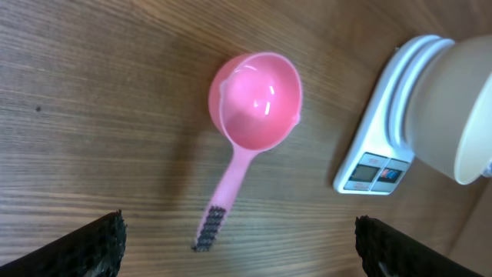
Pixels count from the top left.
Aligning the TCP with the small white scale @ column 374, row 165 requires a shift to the right.
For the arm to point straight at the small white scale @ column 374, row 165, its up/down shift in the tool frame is 10 cm down.
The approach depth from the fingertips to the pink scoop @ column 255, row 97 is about 14 cm.
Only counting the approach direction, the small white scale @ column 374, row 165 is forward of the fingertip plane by 21 cm.
